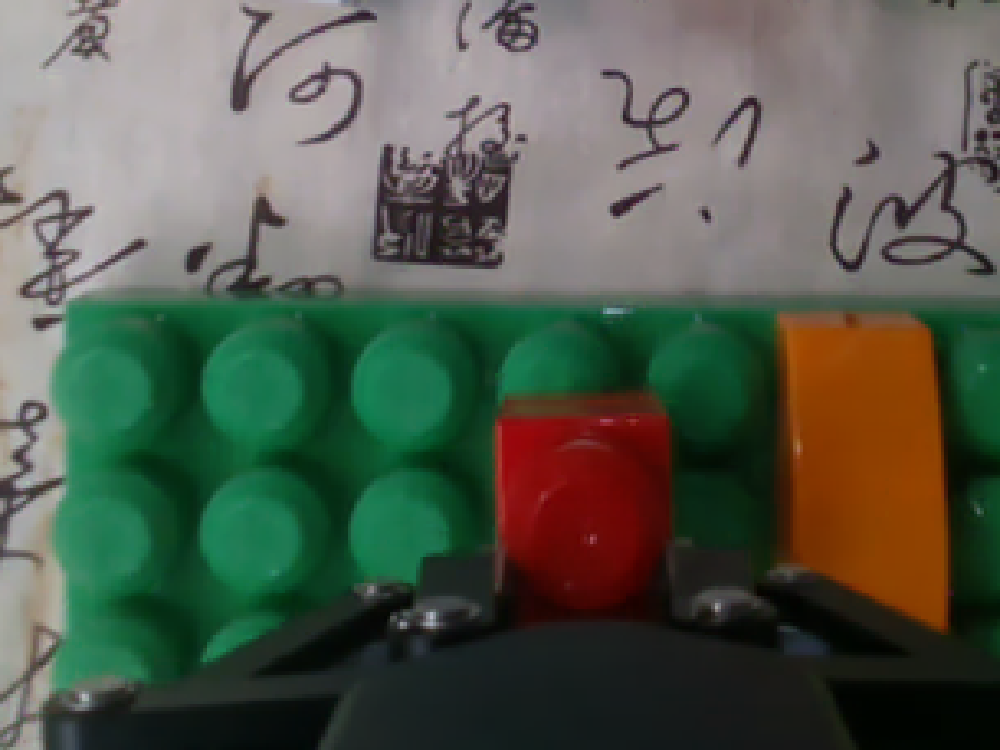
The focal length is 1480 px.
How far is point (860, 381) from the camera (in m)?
0.308
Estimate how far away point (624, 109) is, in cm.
35.1
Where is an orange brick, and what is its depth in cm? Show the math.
Location: (867, 499)
Endpoints: (781, 471), (942, 471)
Apparent size = 942 − 781 = 161 px
Actual size ≈ 3.3 cm
Depth = focal length × actual size ÷ apparent size = 1480 × 3.3 ÷ 161 = 30.3 cm
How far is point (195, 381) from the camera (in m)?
0.323
